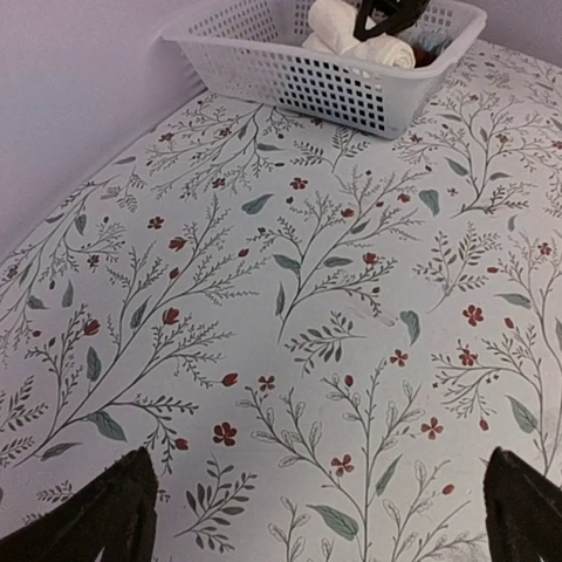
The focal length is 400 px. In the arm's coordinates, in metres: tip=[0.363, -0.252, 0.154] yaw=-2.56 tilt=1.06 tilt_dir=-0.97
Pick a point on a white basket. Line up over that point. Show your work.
White basket: at (240, 43)
Where the gripper would land: (333, 503)
Error right in the picture ≈ -0.080 m
Error up in the picture ≈ 0.381 m
Picture right, in the arm's axes = (cos(yaw), sin(yaw)) = (cos(-2.56), sin(-2.56)) = (-0.836, -0.549)
Picture up, in the arm's axes = (-sin(yaw), cos(yaw)) = (0.549, -0.836)
Move = error right × picture right + error up × picture up = -0.080 × (-0.836, -0.549) + 0.381 × (0.549, -0.836) = (0.276, -0.275) m
Goal = tip + move = (0.363, -0.252) + (0.276, -0.275) = (0.639, -0.527) m
Length of the move = √(0.276² + (-0.275)²) = 0.390 m
Lined up to begin with (within 0.02 m)? 0.390 ≥ 0.02, so no
